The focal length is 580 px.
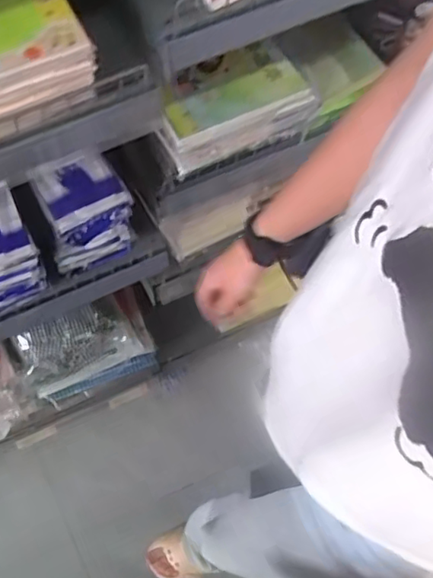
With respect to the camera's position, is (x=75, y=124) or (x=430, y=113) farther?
(x=75, y=124)

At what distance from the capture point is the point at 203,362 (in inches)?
56.73

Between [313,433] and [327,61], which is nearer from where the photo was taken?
[313,433]

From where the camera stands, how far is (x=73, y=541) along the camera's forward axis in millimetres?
1228

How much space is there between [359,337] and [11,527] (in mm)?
1148

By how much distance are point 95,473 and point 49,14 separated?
100.6cm

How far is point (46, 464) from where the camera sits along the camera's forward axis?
1.28m

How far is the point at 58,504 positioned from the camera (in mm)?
1257

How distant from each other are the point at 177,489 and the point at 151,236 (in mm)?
727

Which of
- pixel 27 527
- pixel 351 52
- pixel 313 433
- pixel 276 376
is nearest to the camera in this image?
pixel 313 433

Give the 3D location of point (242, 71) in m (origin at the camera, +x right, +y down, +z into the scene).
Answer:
(0.023, -0.274, 0.852)

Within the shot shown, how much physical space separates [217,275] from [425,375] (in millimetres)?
420

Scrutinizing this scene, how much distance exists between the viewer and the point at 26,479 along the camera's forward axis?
1255mm

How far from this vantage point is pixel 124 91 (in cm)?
66.8

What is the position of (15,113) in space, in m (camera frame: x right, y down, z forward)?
(-0.207, -0.172, 0.602)

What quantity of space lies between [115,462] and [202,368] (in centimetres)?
31.8

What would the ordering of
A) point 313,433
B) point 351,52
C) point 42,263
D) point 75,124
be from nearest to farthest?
point 313,433 → point 75,124 → point 42,263 → point 351,52

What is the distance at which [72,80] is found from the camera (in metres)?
0.61

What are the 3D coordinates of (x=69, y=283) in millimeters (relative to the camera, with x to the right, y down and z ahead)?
(-213, -4, 818)

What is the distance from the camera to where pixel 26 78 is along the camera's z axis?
58.0cm

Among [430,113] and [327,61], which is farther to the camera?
[327,61]

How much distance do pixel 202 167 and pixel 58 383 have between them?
0.55m

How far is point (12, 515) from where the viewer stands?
1214 mm
